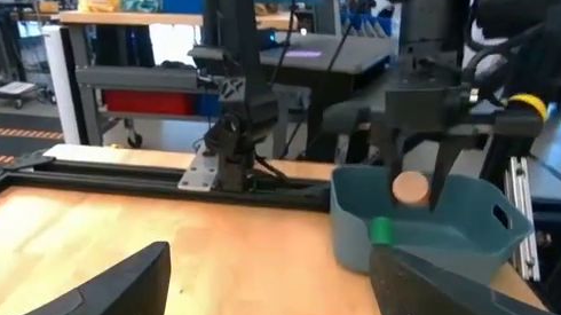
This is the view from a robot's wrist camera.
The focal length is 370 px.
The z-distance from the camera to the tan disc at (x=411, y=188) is 36.1 centimeters.
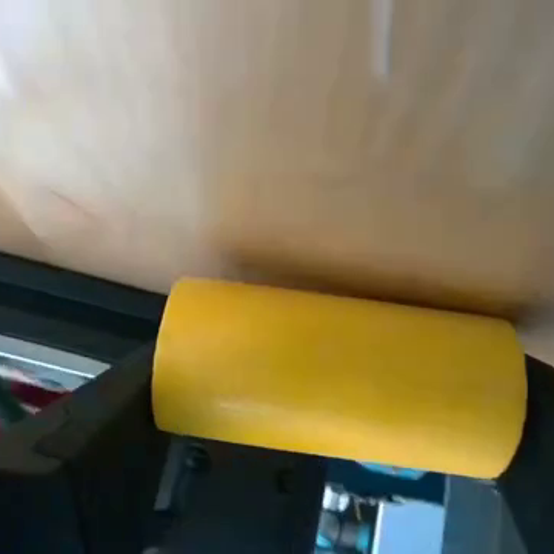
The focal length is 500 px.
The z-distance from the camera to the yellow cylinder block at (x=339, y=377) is 7.6 centimeters.
